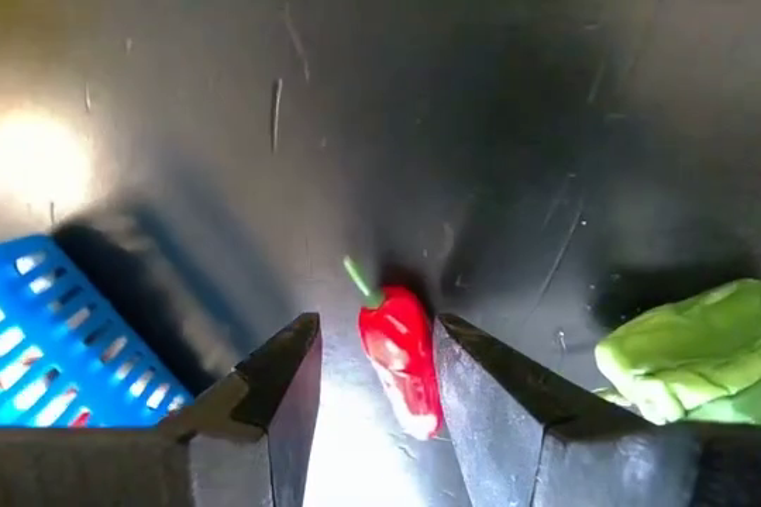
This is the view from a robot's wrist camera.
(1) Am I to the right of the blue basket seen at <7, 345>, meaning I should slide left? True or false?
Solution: true
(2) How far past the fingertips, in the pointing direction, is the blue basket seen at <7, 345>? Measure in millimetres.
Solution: 9 millimetres or so.
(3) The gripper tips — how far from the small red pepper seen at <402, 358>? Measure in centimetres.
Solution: My estimate: 0.7 centimetres.
